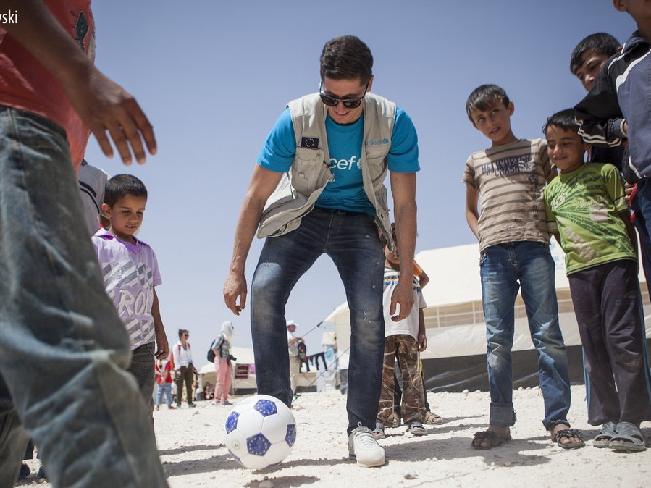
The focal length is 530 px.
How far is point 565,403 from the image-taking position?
3.03 meters

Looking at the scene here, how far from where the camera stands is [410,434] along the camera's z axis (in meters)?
3.96

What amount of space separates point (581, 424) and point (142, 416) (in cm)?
354

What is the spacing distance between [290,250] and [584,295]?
1708 mm

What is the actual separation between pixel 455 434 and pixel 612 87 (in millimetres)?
2442

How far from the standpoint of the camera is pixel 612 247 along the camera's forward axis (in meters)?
3.00

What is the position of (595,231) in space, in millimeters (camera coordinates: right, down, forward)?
(1537, -72, 3076)

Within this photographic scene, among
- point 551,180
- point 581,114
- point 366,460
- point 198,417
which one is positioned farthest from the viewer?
point 198,417

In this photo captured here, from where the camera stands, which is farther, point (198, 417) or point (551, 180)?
point (198, 417)

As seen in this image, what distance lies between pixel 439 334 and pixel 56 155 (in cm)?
1122

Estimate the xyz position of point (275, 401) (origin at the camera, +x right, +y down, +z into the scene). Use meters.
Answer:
(-0.24, 0.74, 2.51)

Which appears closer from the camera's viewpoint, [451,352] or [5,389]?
[5,389]

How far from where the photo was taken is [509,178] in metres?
3.48

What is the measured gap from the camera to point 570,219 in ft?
10.5

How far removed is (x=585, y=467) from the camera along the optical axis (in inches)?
90.5

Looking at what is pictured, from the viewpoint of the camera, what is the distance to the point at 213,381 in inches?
1014

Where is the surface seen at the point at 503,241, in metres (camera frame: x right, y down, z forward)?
(1.08, -0.02, 3.27)

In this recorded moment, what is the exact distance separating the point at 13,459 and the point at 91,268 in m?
0.57

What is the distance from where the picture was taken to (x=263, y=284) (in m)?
2.72

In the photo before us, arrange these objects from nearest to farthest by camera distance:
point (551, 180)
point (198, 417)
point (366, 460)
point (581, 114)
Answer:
1. point (366, 460)
2. point (581, 114)
3. point (551, 180)
4. point (198, 417)

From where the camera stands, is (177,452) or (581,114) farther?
(177,452)

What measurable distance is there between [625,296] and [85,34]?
9.30 feet

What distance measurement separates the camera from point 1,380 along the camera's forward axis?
120 centimetres
